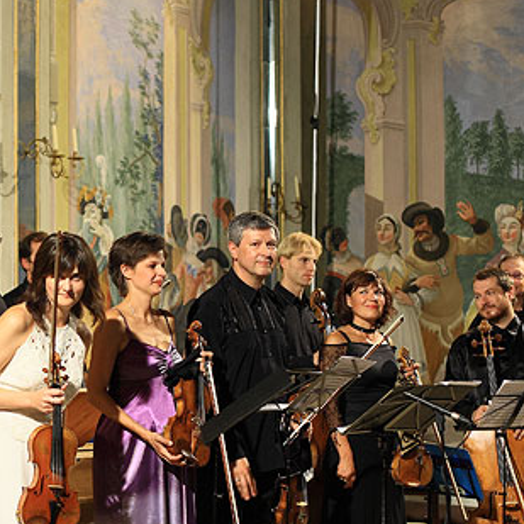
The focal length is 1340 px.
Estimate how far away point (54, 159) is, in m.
8.523
